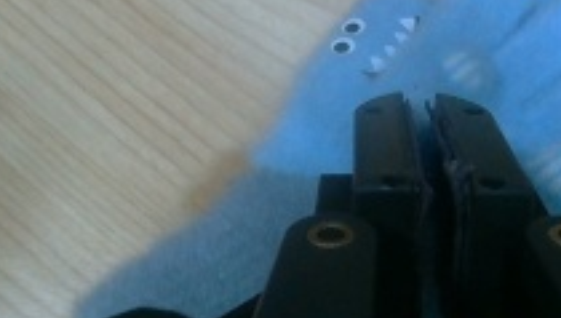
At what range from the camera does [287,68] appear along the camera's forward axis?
5.92 inches

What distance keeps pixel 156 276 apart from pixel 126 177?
35mm

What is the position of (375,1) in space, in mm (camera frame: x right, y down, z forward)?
(25, -42, 149)

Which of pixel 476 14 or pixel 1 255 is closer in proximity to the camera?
pixel 476 14

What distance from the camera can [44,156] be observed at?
0.500ft

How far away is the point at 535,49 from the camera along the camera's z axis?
0.115m

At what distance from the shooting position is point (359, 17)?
0.474 feet

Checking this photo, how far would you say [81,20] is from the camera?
0.544 feet

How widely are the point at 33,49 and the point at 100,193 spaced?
0.048m

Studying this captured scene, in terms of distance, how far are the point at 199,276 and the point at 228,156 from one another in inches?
1.53

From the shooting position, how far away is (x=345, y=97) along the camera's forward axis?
12.1 cm

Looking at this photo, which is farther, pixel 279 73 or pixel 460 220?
pixel 279 73

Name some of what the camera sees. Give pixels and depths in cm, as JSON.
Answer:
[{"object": "blue glove", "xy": [543, 100], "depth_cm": 10.9}]

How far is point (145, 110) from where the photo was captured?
153 millimetres

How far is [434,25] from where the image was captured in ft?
0.410

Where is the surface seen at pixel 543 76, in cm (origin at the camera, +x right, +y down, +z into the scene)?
(5.4, -1.7, 11.2)

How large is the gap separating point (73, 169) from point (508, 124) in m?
0.103

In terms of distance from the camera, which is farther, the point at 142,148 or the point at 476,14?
the point at 142,148
